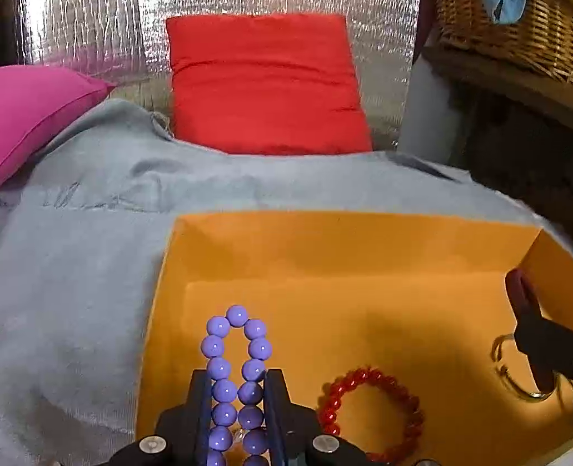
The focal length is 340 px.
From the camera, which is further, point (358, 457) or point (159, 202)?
point (159, 202)

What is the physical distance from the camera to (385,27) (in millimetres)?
740

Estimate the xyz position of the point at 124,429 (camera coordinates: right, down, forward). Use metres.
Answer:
(-0.088, 0.107, 0.150)

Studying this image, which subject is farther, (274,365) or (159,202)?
(159,202)

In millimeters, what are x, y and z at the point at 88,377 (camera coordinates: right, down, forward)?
(-125, 89, 175)

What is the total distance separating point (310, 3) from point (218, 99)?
37.4 cm

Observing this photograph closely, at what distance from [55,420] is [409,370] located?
0.226 meters

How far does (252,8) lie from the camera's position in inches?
26.72

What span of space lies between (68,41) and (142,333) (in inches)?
30.61

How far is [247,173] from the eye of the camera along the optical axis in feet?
1.466

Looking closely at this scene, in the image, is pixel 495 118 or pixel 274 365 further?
pixel 495 118

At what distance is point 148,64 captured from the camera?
70.2 centimetres

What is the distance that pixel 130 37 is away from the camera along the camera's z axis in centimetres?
65.1

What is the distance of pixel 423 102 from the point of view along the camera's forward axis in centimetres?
90.0

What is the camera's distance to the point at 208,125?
59.4 cm

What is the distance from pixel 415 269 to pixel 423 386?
11.9 cm

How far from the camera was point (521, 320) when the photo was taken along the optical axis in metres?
0.129
